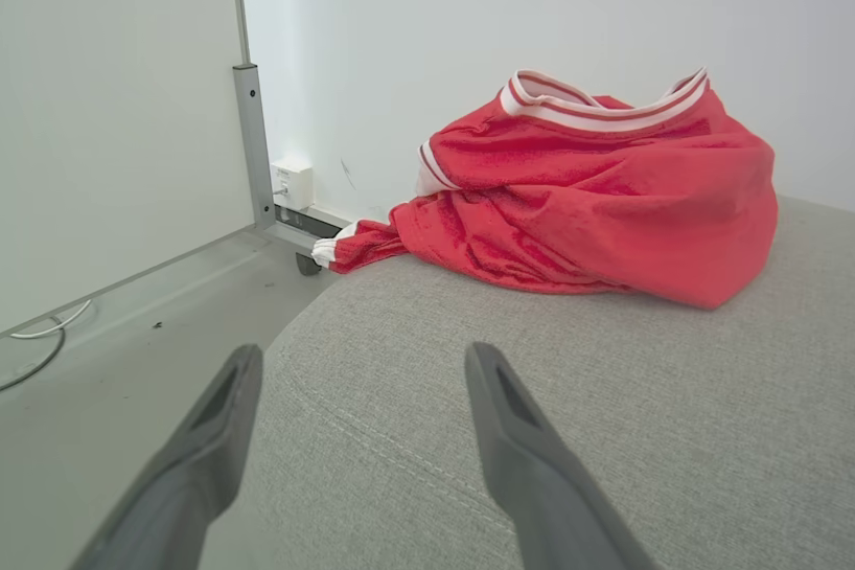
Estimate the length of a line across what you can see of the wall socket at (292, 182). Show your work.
True span: about 10.6 cm
Edge pixels: (291, 159), (294, 209)
Span in the image = sqrt((294 - 291)^2 + (209 - 159)^2) = 50 px
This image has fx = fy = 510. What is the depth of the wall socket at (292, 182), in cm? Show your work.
Depth = focal length * true span / span in the image = 510 * 10.6 / 50 = 108.1 cm
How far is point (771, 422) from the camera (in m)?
0.247
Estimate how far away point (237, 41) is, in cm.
88.7
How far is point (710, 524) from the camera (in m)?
0.219
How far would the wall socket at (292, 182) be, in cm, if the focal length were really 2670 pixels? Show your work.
Depth = focal length * true span / span in the image = 2670 * 10.6 / 50 = 566.0 cm
